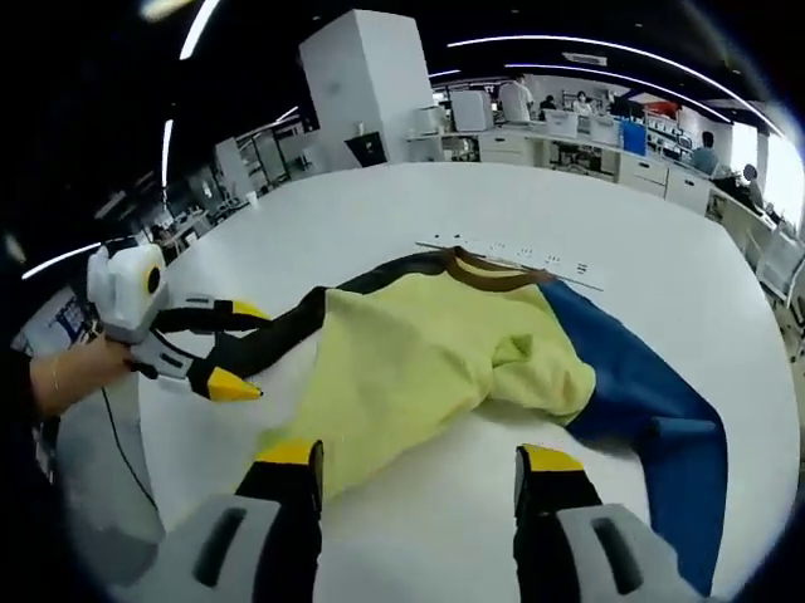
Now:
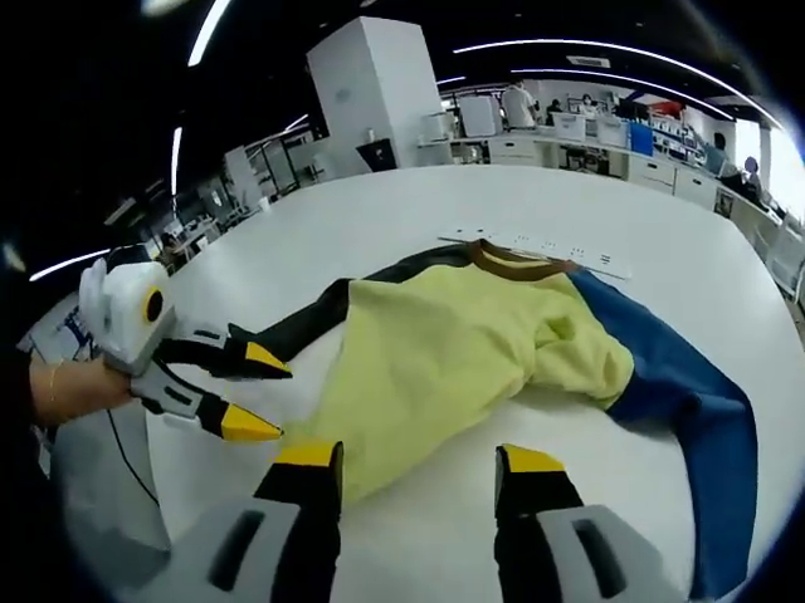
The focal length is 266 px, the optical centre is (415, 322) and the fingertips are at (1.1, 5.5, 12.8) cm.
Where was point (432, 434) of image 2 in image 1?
[396, 443]
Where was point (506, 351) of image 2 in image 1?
[467, 366]
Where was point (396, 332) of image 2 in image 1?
[370, 341]
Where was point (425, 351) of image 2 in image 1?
[395, 361]
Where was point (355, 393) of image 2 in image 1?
[327, 402]
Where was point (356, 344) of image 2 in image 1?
[330, 353]
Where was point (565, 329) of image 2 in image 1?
[526, 347]
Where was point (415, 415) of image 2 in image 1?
[382, 423]
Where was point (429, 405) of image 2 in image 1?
[395, 414]
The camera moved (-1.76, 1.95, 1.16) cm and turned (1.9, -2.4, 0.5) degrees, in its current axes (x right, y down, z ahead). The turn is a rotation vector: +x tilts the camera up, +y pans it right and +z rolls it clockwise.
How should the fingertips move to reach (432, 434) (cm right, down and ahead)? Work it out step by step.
In image 1: (396, 443)
Lens distortion: too large to triangulate
Depth by eye ≈ 13.8 cm
Right of the camera ≈ 1.0 cm
Down from the camera ≈ 6.2 cm
From the fingertips = (right, down, depth) - fingertips = (1.0, 6.2, 13.8) - (1.1, 5.5, 12.8) = (-0.1, 0.7, 1.0) cm
Between the fingers? maybe
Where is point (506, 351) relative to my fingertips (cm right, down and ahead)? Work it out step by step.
In image 1: (467, 366)
Lens distortion: too large to triangulate
Depth by eye ≈ 16.1 cm
Right of the camera ≈ 5.7 cm
Down from the camera ≈ 1.8 cm
From the fingertips = (right, down, depth) - fingertips = (5.7, 1.8, 16.1) - (1.1, 5.5, 12.8) = (4.6, -3.7, 3.3) cm
Between the fingers? no
